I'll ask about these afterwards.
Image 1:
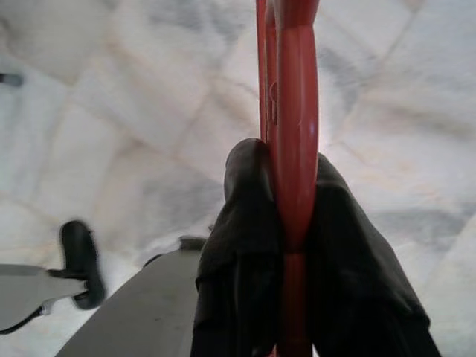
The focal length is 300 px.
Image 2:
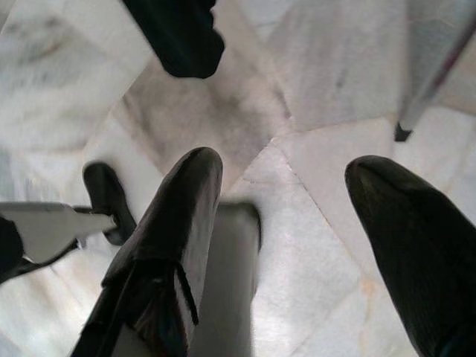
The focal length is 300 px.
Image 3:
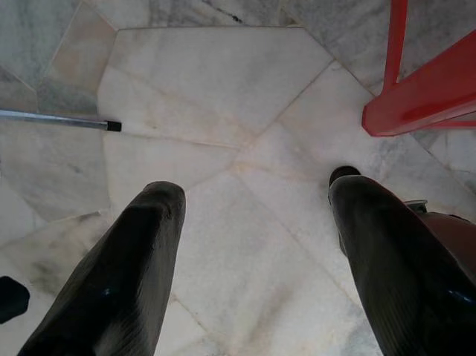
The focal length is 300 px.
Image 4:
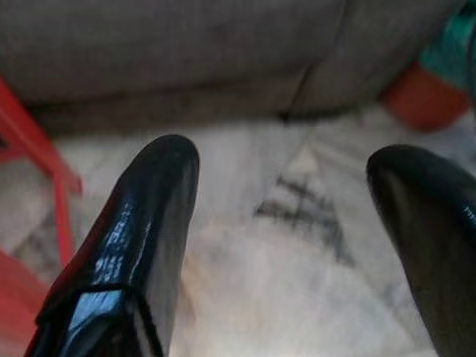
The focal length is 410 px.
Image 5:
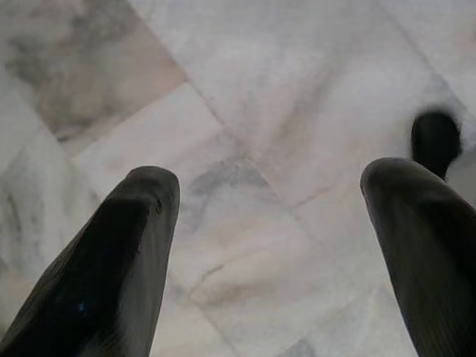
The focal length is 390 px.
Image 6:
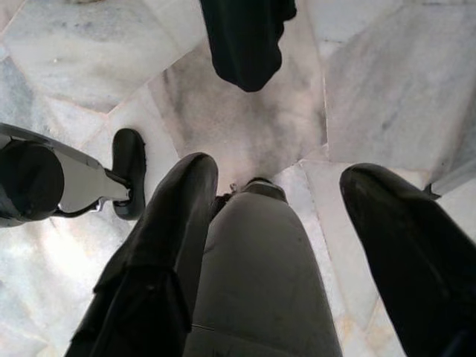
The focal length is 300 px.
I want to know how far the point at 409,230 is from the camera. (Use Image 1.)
619mm
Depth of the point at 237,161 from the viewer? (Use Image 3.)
657mm
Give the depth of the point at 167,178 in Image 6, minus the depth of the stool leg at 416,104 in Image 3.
-311mm
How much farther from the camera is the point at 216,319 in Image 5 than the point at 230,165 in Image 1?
652mm
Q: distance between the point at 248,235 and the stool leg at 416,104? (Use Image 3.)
414mm
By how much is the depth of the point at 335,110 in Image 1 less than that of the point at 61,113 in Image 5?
154mm
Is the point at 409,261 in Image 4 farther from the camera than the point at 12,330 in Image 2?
No
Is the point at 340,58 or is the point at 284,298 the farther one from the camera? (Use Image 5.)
The point at 284,298
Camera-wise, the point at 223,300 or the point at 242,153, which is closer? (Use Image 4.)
The point at 223,300
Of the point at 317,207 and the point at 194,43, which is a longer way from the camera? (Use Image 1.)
The point at 194,43
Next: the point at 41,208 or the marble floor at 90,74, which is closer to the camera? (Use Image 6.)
The point at 41,208
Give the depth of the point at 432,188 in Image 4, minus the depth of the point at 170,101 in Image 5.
-609mm
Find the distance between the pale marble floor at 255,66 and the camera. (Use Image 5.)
633mm
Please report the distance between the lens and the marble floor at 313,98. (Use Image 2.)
609mm
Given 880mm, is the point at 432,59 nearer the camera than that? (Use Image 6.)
Yes
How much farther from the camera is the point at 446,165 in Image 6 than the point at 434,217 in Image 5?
516mm
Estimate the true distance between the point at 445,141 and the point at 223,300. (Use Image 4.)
539mm
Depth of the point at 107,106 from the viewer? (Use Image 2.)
648mm
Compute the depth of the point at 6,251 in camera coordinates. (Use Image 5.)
889mm
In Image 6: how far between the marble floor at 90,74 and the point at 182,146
246mm
